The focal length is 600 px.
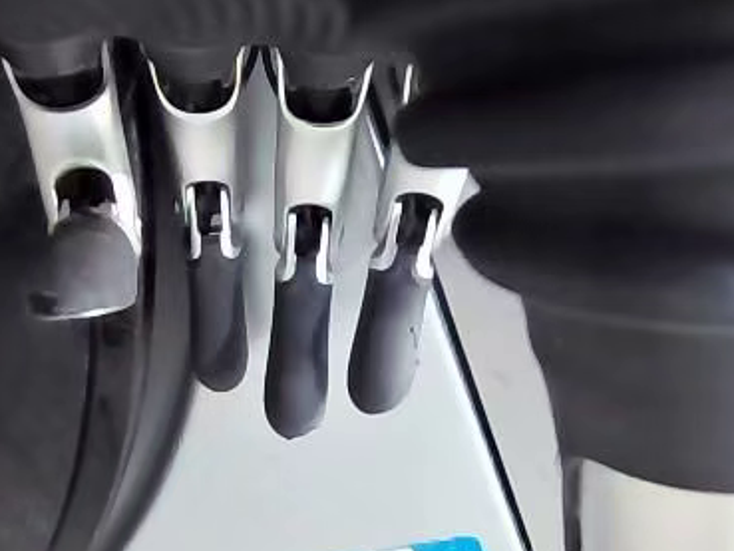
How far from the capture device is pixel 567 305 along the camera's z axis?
4.6 centimetres

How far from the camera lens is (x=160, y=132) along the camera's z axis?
11.7cm

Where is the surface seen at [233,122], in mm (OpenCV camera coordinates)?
(-25, -28, 113)

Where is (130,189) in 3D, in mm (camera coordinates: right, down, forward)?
(-43, -15, 109)

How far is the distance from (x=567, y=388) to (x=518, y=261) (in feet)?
0.039

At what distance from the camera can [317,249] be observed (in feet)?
0.394

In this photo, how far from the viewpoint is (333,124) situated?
10.8 cm

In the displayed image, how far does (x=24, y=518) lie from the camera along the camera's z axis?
0.169m

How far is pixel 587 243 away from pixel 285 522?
148mm

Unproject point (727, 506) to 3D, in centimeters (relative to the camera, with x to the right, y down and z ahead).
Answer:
(2.7, 1.7, 4.5)

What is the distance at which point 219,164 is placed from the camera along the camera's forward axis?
115mm

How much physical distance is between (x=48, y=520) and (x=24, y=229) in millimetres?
92

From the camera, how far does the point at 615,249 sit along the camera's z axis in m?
0.042

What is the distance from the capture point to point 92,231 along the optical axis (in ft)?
0.330

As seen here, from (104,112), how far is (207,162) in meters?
0.024

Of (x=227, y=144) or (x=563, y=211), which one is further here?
(x=227, y=144)

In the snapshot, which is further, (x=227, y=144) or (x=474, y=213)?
(x=227, y=144)

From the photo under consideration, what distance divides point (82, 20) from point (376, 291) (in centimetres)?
7.0

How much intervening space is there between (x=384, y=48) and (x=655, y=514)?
0.151ft

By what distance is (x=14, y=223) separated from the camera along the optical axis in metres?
0.132

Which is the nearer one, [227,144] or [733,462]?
[733,462]
